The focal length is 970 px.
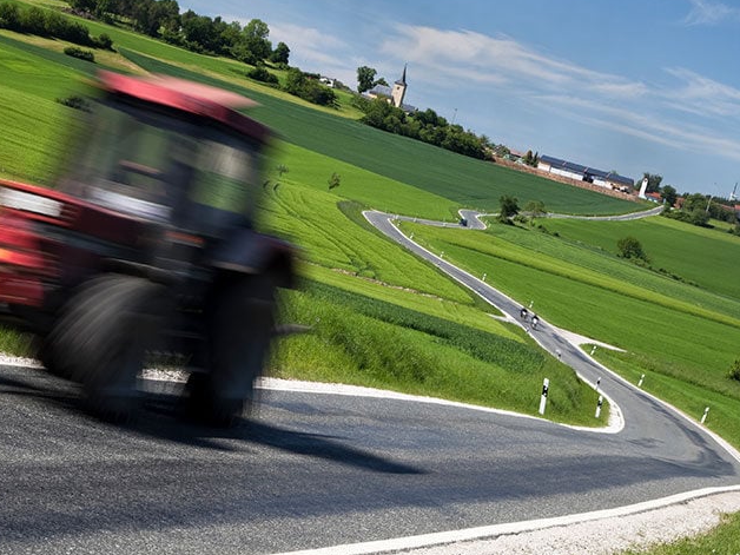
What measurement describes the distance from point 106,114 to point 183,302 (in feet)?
5.38

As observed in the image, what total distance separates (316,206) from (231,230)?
210 feet

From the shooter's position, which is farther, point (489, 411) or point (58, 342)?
point (489, 411)

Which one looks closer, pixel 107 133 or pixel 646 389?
pixel 107 133

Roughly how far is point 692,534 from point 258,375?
7.02 metres

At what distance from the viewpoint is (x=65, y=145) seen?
8022mm

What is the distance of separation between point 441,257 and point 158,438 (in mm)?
65828

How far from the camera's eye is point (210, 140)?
7886 millimetres

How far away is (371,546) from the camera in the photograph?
6.98 meters

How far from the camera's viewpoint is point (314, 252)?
5001 centimetres

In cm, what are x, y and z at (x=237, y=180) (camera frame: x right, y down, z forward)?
(-114, -83, 828)

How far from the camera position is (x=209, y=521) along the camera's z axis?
626cm

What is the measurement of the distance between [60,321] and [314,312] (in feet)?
38.5

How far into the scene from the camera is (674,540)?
11545 mm

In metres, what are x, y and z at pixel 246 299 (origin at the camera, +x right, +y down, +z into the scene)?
(-1.07, 0.19, 8.31)

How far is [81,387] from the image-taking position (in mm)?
7219

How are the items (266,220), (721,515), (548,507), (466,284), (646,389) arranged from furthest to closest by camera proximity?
1. (466,284)
2. (646,389)
3. (721,515)
4. (548,507)
5. (266,220)

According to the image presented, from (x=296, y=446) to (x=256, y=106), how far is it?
3.26 m

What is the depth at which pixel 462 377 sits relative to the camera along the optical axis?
77.6ft

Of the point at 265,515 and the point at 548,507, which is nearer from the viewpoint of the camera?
the point at 265,515

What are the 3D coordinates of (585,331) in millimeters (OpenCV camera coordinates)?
(15077, 3808, 68603)

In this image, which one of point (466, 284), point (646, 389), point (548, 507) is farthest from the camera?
point (466, 284)

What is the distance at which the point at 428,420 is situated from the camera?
14335 millimetres
